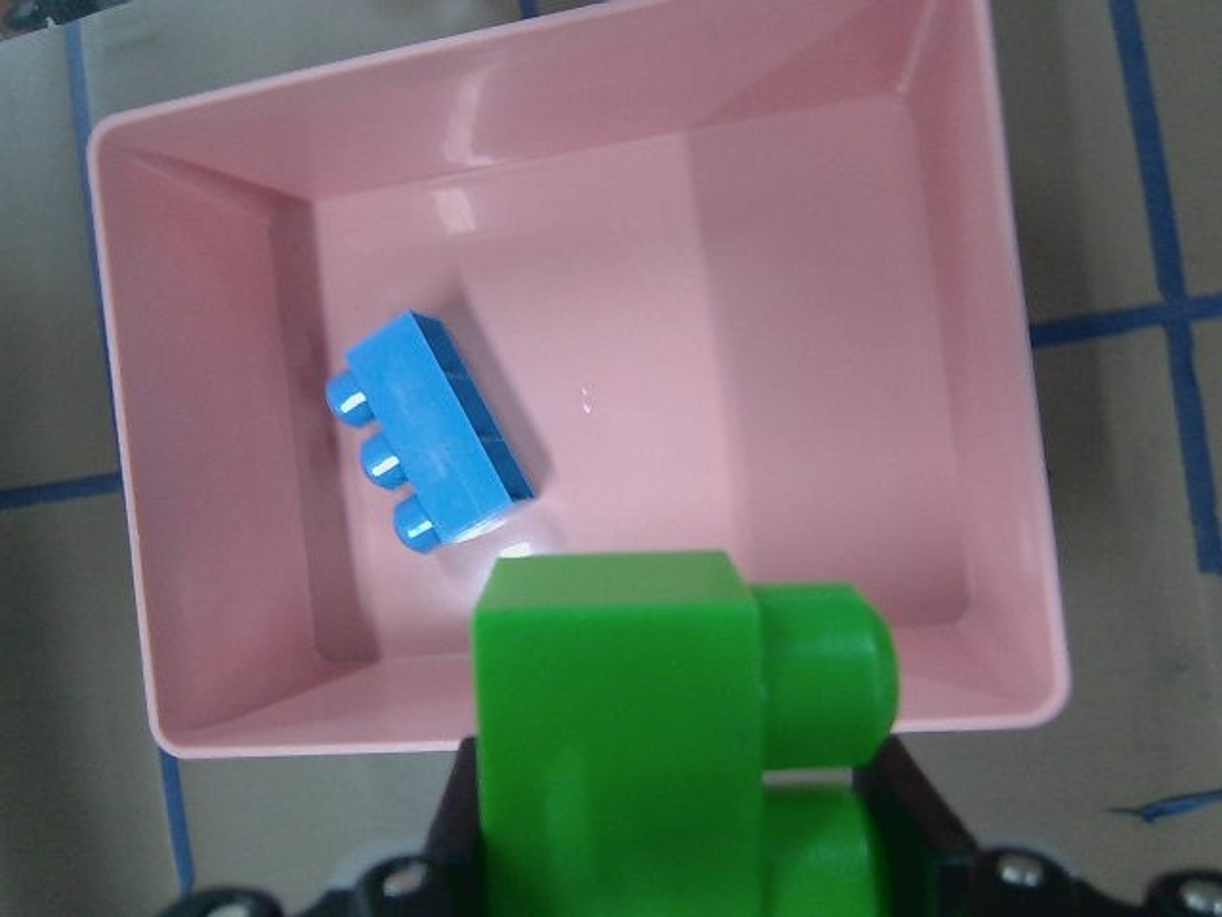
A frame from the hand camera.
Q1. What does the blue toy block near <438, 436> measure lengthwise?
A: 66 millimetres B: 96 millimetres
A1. B

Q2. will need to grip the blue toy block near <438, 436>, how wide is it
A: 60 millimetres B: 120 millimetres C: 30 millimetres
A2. A

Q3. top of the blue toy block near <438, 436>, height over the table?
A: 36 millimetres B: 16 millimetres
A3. A

